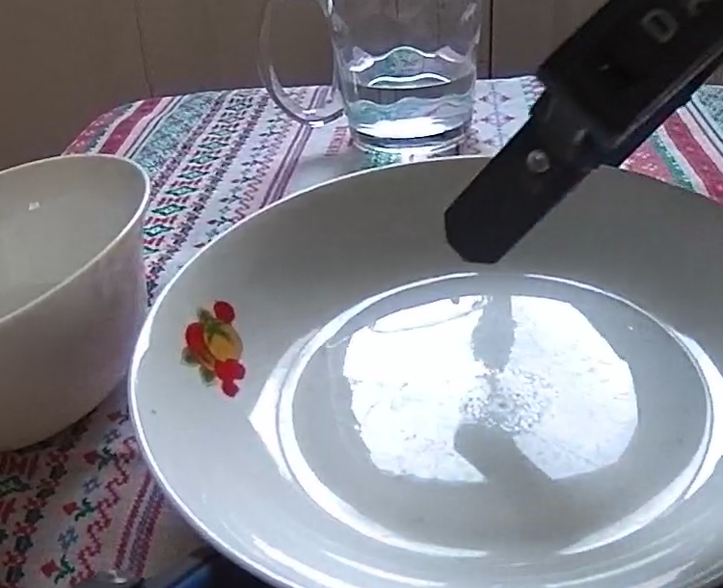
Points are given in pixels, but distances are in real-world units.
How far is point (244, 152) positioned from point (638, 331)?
23.2cm

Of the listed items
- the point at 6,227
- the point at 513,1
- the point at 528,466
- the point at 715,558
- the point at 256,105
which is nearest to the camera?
the point at 715,558

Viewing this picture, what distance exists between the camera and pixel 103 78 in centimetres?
93.5

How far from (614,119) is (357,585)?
0.095 m

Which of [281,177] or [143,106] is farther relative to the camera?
[143,106]

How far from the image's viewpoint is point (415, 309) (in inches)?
8.02

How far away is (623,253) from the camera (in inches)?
7.76

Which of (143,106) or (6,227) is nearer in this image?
(6,227)

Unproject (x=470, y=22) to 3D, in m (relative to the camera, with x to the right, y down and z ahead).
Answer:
(0.046, -0.125, 0.310)

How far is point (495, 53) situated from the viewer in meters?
0.874

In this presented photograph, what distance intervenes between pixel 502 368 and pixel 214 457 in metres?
0.077

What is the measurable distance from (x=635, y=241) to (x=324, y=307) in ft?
0.302

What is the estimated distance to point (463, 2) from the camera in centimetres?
29.9

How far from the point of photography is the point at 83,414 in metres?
0.193

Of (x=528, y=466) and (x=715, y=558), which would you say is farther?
(x=528, y=466)

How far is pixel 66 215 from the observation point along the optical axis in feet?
0.760

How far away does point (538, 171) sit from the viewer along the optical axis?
148 mm

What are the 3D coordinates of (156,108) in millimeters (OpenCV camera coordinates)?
(-133, -118, 435)

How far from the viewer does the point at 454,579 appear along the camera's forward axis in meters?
0.136

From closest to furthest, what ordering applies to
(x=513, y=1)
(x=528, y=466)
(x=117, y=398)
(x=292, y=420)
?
(x=528, y=466) < (x=292, y=420) < (x=117, y=398) < (x=513, y=1)

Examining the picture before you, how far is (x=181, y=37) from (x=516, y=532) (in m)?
0.892

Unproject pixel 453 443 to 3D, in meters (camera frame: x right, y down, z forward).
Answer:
(0.022, 0.036, 0.167)

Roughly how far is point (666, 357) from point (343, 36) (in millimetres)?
210
